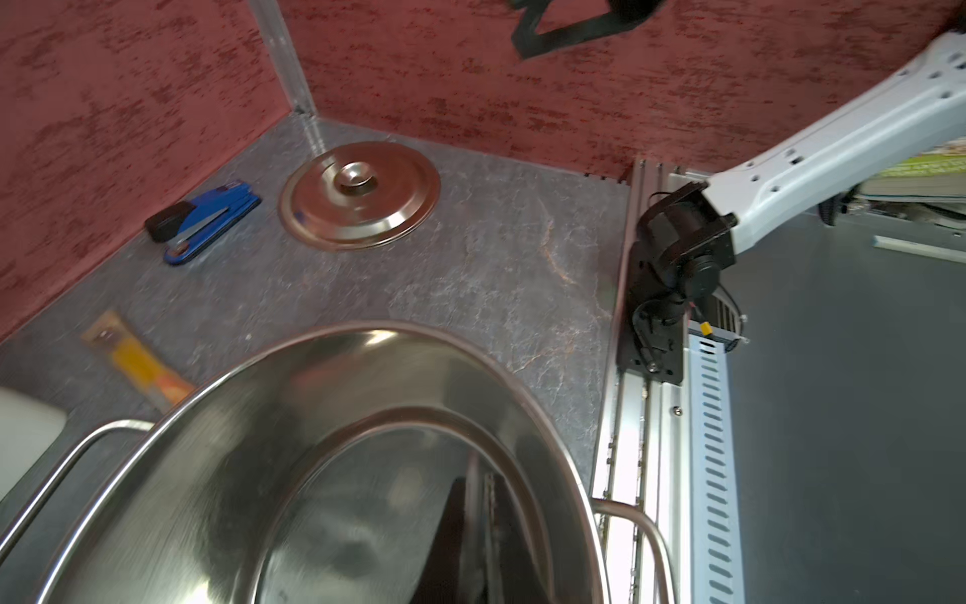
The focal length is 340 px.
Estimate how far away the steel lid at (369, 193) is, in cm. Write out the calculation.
True size ≈ 26.2 cm
Edge pixels: (279, 205), (440, 185)
Apparent size = √((440 - 279)² + (205 - 185)²) = 162 px
Distance = focal length · true size / apparent size = 340 · 26.2 / 162 = 55.0 cm
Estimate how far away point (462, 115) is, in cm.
68.1
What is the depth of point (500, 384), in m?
0.21
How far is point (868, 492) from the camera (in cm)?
32.4
